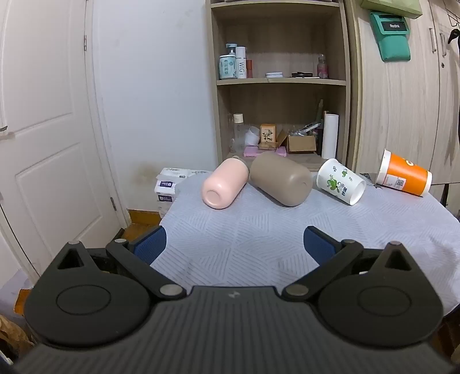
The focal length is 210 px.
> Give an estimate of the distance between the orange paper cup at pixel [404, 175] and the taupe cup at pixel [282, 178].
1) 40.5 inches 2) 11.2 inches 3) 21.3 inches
2
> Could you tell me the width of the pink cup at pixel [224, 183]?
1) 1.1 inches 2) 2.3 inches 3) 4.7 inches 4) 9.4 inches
2
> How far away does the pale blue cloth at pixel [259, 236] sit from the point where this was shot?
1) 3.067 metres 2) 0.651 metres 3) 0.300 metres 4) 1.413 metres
3
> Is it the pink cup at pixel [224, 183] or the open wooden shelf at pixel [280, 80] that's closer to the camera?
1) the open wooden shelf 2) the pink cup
2
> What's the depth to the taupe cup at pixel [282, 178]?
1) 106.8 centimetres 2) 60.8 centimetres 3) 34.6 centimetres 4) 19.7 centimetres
3
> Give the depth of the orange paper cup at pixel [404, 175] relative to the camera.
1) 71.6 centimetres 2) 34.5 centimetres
2
